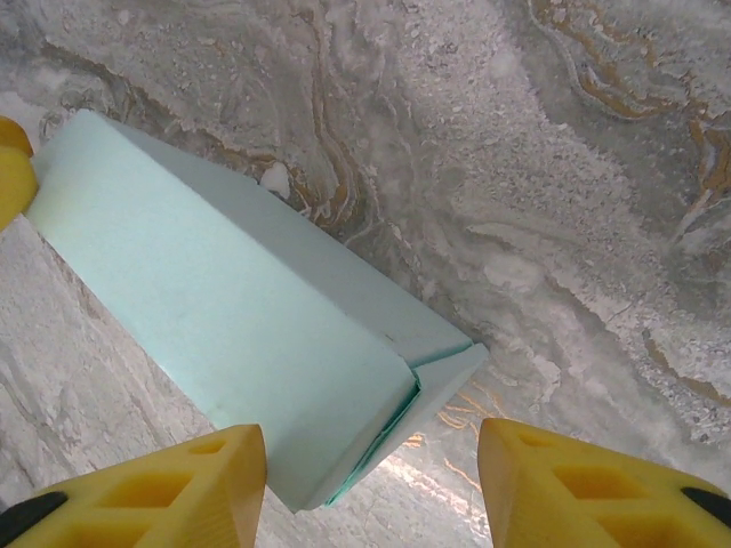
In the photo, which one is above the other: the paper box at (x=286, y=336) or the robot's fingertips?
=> the paper box at (x=286, y=336)
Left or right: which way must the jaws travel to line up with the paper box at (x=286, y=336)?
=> left
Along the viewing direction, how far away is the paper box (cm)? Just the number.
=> 11.3
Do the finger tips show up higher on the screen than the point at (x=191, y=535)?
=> yes
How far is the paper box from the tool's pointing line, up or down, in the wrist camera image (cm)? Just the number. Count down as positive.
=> -0.9
